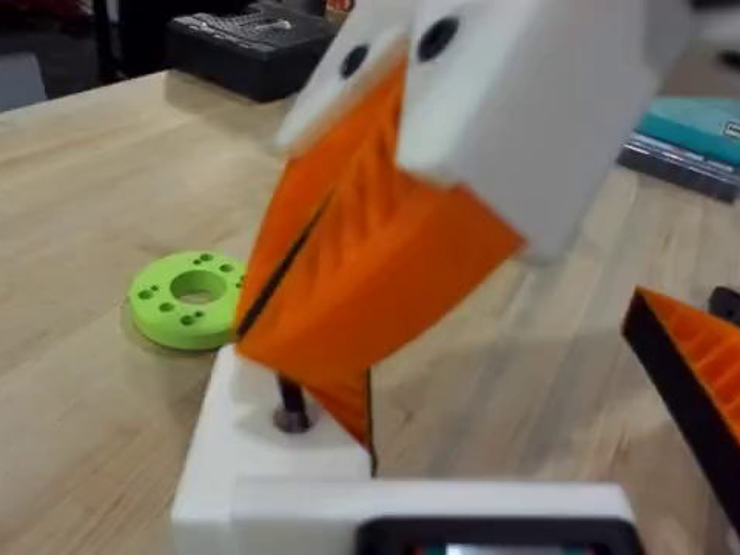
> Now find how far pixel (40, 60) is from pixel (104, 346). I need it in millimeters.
3125 mm
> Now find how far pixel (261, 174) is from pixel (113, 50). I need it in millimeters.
2612 mm
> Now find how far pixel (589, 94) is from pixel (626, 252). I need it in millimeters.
515 mm
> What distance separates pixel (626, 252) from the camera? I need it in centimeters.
57.5 cm
